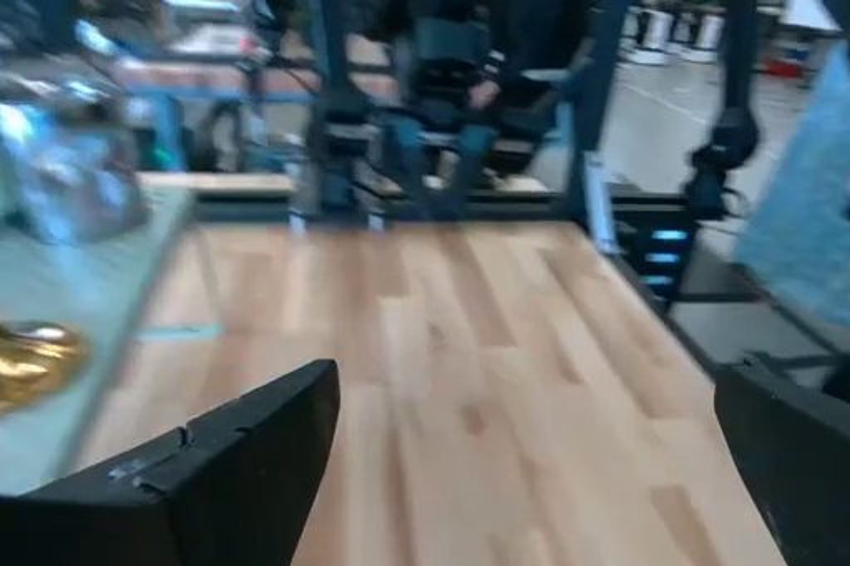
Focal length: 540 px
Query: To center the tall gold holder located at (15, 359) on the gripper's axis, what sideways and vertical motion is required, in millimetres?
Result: Left 224mm, down 52mm.
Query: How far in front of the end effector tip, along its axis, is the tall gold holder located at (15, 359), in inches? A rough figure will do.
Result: Roughly 5in.
